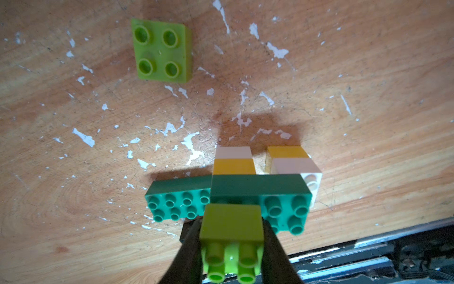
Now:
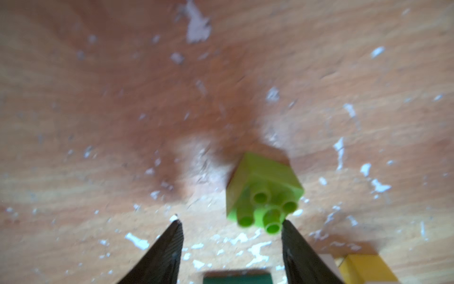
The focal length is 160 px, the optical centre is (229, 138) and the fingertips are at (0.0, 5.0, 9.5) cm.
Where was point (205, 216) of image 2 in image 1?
[129, 103]
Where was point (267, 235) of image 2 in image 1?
[193, 124]
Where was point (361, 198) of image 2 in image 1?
[265, 68]
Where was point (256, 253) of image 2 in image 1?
[191, 148]
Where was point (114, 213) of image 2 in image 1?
[56, 104]
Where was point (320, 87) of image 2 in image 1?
out of view
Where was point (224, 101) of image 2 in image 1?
out of view
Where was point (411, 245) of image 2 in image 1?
[344, 129]
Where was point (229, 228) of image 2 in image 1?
[155, 116]
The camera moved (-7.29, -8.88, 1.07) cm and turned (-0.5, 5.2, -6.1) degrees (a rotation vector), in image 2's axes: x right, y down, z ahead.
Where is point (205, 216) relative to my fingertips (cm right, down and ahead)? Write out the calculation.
Same point in image 1: (129, 103)
Lens distortion: small
With the camera's turn undone = (129, 103) rotated by (0.5, -5.2, 6.1) degrees = (112, 87)
Parallax in y = 87 - 216 = -129 px
Pixels from centre = 87 - 138 = -51 px
Depth = (focal length * move down - pixels from centre * move ahead) / parallax = (160 * (-8.88) - (-51) * 1.07) / (-129) = (-1420.8 - (-54.57)) / (-129) = -1366.23 / (-129) = 10.6 cm
Right of the camera: about -1.6 cm
Down from the camera: about 4.9 cm
From the fingertips = (right, down, depth) - fingertips = (-1.6, 4.9, 10.6) - (0.0, 5.0, 9.5) = (-1.6, -0.1, 1.1) cm
If I closed now, would that point be between the fingertips? maybe
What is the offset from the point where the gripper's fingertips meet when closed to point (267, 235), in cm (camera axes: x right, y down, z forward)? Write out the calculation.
Same point in image 1: (193, 124)
Lens distortion: small
With the camera's turn undone = (193, 124) rotated by (0.5, -5.2, 6.1) degrees = (179, 118)
Parallax in y = 118 - 235 = -117 px
Pixels from centre = 118 - 138 = -20 px
Depth = (focal length * move down - pixels from centre * move ahead) / parallax = (160 * (-8.88) - (-20) * 1.07) / (-117) = (-1420.8 - (-21.4)) / (-117) = -1399.4 / (-117) = 12.0 cm
Right of the camera: about 2.9 cm
Down from the camera: about 6.9 cm
From the fingertips = (right, down, depth) - fingertips = (2.9, 6.9, 12.0) - (0.0, 5.0, 9.5) = (2.9, 1.9, 2.5) cm
If I closed now, would that point be between the fingertips? no
